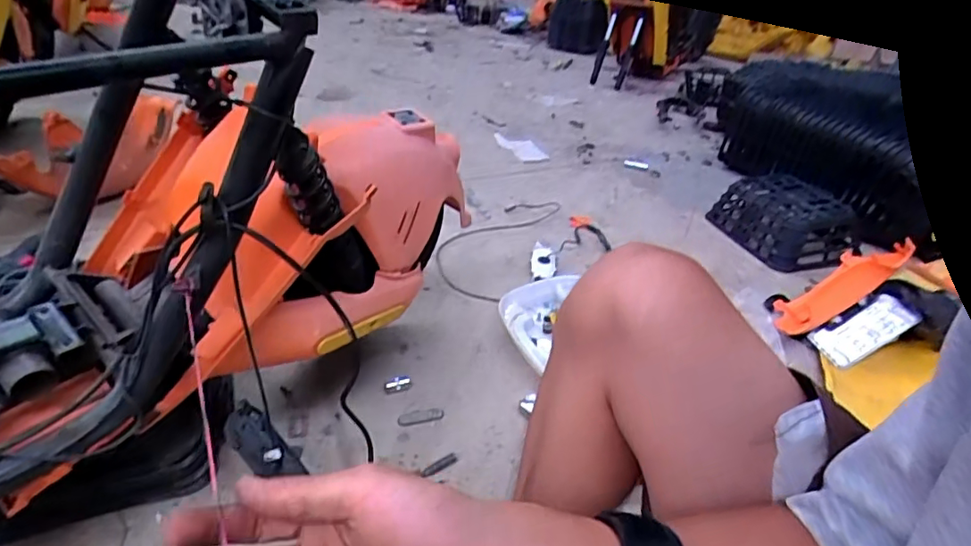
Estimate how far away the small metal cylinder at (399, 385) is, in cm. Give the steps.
Opposite edges: (383, 387), (412, 381)
Physical size ≈ 4.6 cm
Size in the image = √((412 - 383)² + (387 - 381)²) = 30 px
Focal length ≈ 540 px
Depth = focal length · physical size / size in the image = 540 · 4.6 / 30 = 82.8 cm
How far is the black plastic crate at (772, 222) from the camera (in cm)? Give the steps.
Opposite edges: (706, 219), (857, 220)
Physical size ≈ 38.0 cm
Size in the image = √((857 - 706)² + (220 - 219)²) = 151 px
Depth = focal length · physical size / size in the image = 540 · 38.0 / 151 = 135.9 cm
